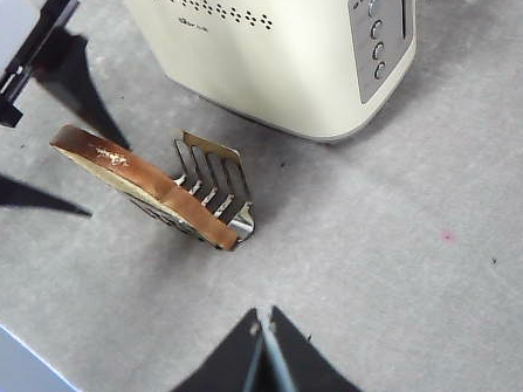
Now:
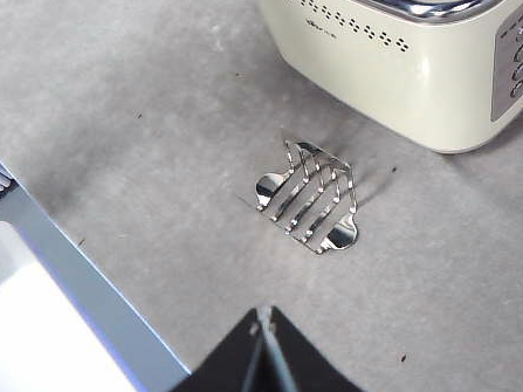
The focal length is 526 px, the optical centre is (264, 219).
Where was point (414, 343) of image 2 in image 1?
[318, 321]
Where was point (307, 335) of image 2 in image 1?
[210, 333]
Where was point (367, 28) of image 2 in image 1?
[233, 11]
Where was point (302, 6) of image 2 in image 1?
[172, 3]
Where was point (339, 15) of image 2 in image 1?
[206, 3]
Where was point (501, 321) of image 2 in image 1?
[396, 286]
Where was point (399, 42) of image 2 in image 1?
[263, 19]
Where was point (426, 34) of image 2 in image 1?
[285, 5]
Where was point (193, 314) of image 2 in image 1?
[87, 333]
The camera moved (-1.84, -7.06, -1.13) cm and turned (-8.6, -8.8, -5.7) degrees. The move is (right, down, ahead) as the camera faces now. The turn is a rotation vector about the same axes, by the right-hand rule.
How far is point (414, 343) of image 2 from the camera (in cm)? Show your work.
Match in image 1: (318, 321)
Lens distortion: small
Corrected for the turn = (318, 321) rotated by (8.6, 8.8, 5.7) degrees = (393, 251)
Parallax in y = 251 - 343 = -92 px
Pixels from centre = 251 - 219 = 32 px
Depth = (focal length * move down - pixels from centre * move ahead) / parallax = (526 * (-7.06) - 32 * (-1.13)) / (-92) = (-3713.56 - (-36.16)) / (-92) = -3677.4 / (-92) = 40.0 cm
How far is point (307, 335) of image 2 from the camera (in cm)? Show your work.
Match in image 1: (210, 333)
Lens distortion: small
Corrected for the turn = (210, 333) rotated by (8.6, 8.8, 5.7) degrees = (284, 250)
Parallax in y = 250 - 335 = -85 px
Pixels from centre = 250 - 219 = 31 px
Depth = (focal length * move down - pixels from centre * move ahead) / parallax = (526 * (-7.06) - 31 * (-1.13)) / (-85) = (-3713.56 - (-35.03)) / (-85) = -3678.53 / (-85) = 43.3 cm
